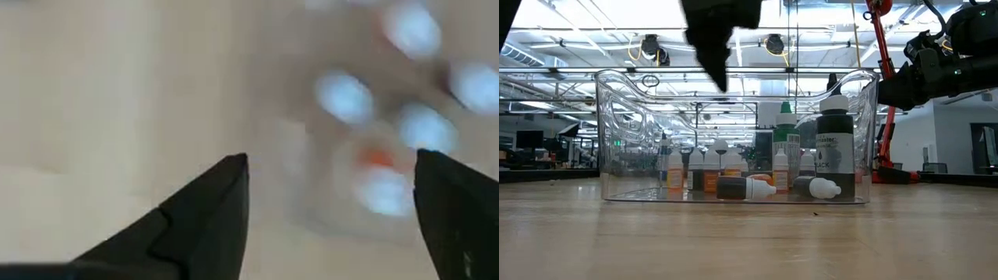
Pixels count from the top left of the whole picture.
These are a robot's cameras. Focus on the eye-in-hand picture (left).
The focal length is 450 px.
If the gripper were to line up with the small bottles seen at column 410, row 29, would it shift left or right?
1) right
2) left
1
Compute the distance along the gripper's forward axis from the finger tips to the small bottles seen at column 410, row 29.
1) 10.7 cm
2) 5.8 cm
1
